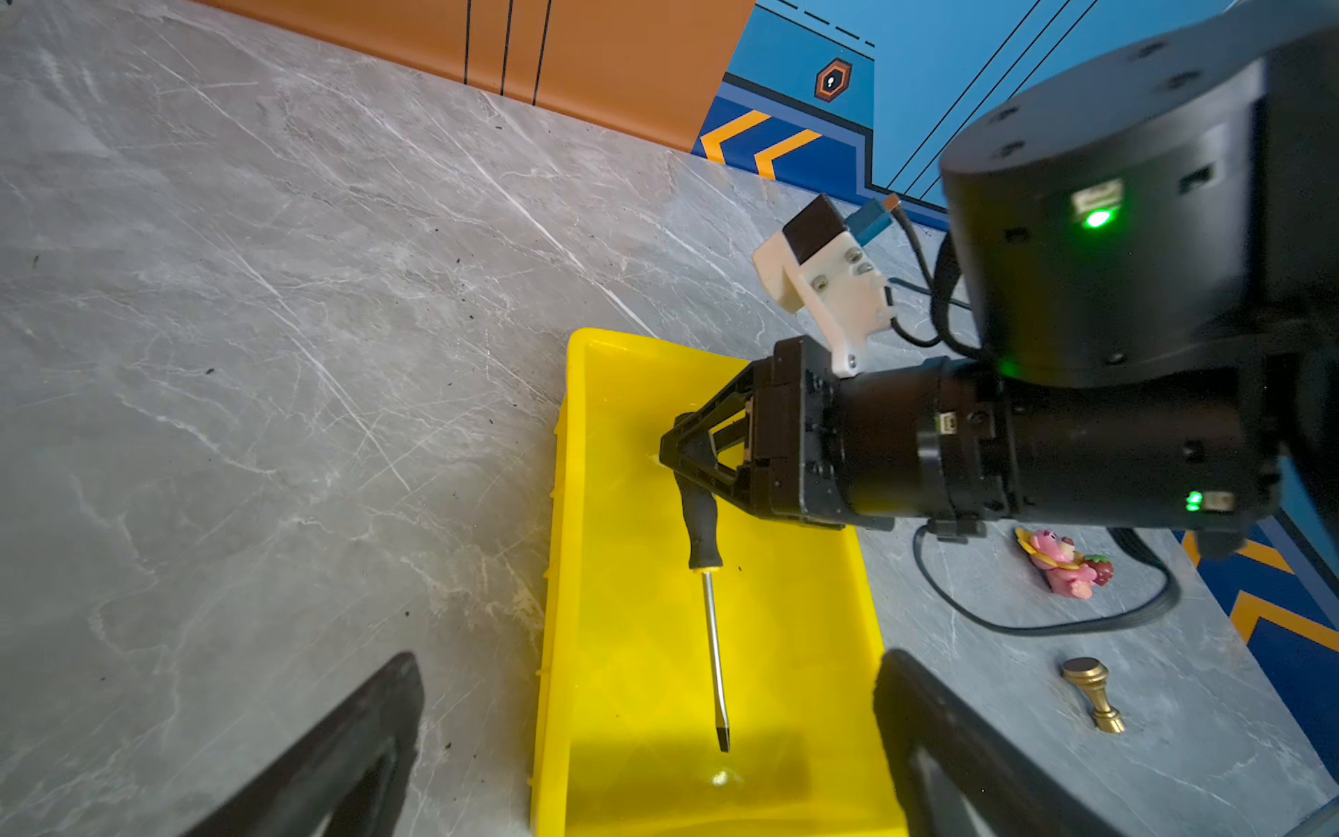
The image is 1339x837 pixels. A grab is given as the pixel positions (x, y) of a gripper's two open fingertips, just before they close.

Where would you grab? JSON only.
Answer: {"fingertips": [[677, 650], [722, 633]]}

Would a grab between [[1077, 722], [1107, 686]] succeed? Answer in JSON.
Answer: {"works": true}

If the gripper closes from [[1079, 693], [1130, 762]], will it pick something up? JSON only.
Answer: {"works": false, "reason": "finger_hits_object"}

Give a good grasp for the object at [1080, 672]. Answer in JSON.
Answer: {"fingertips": [[1071, 634], [1073, 714]]}

